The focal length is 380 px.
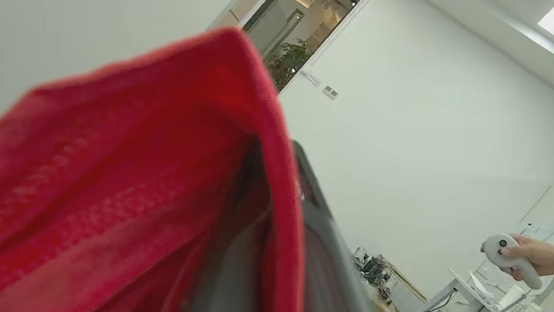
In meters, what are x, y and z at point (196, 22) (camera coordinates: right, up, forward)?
(-0.236, 0.392, 1.074)

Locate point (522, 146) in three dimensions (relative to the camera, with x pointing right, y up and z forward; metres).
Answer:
(2.178, 0.084, 3.374)

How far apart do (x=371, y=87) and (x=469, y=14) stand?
53.01 inches

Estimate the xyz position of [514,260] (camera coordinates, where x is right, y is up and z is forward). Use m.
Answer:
(0.541, -0.237, 0.881)

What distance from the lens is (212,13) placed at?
109.3 centimetres

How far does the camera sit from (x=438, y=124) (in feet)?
11.353

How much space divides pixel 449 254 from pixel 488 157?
92.8cm

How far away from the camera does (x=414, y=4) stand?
11.830 ft

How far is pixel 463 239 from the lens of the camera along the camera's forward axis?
3.328 metres

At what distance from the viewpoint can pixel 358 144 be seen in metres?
3.442

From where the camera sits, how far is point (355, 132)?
343.7cm

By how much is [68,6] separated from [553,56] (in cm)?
433.7

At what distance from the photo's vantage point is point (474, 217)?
335.3 centimetres

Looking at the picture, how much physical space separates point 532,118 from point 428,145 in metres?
0.959

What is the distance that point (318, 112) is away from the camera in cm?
341.9

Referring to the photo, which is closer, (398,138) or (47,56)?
(47,56)

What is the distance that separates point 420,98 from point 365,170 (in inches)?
33.11

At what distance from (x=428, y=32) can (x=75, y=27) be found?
11.368 ft

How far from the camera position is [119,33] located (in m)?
0.894
